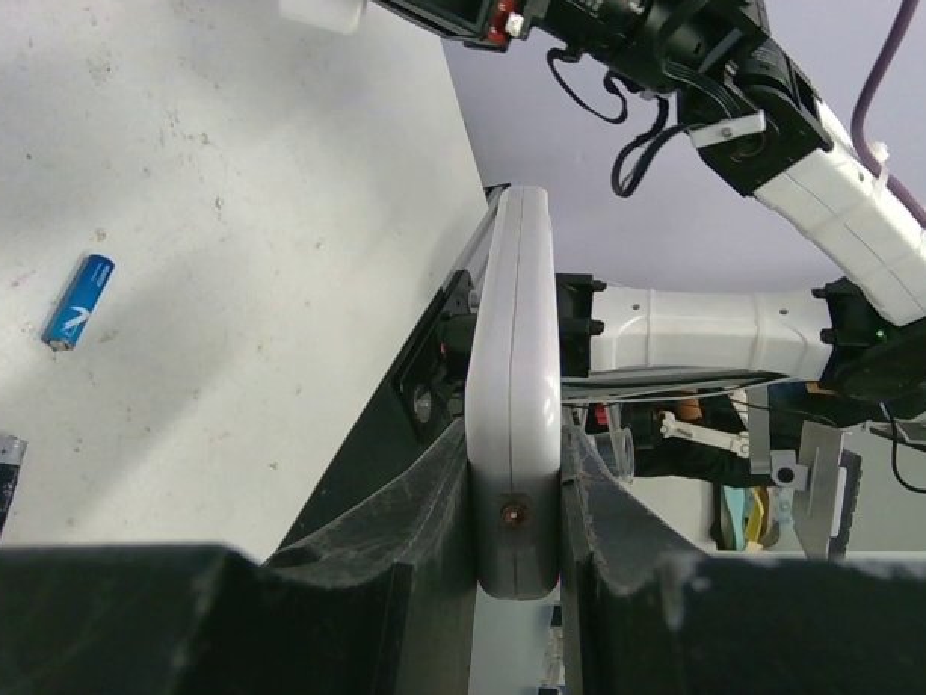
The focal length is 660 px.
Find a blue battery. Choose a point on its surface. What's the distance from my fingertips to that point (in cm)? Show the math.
Where the fingertips would meet: pixel (522, 433), depth ≈ 14.9 cm
Blue battery: pixel (79, 301), depth ≈ 26.4 cm
Forward = object depth − fingertip depth = 26.4 − 14.9 = 11.5 cm
Right of the fingertips ≈ -18.5 cm
Down from the fingertips ≈ -4.0 cm
Total distance = √(forward² + right² + down²) = √(11.5² + (-18.5)² + (-4.0)²) = 22.1 cm
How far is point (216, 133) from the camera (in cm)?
35.6
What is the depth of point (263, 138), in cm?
39.4
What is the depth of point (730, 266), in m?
0.87
